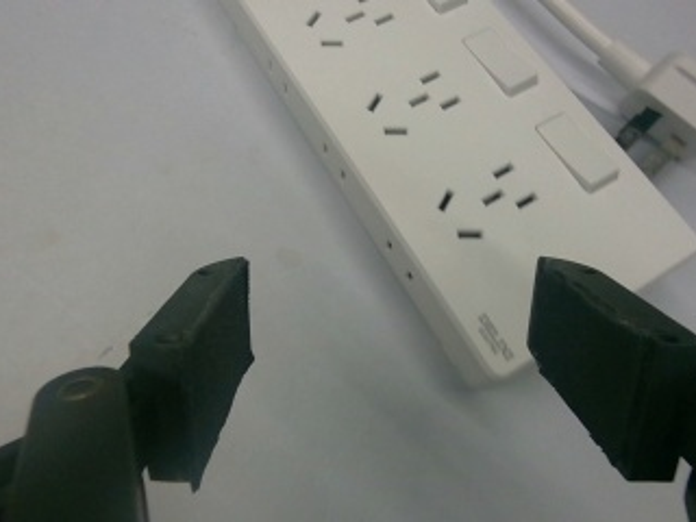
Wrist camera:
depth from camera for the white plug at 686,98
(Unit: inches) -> 6.3 in.
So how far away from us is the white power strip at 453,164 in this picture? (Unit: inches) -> 6.2 in.
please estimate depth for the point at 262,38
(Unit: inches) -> 6.9 in.
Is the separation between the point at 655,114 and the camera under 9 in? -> Yes.
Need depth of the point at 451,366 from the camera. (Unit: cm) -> 15.9 cm.
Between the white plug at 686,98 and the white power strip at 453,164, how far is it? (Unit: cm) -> 8.3 cm.
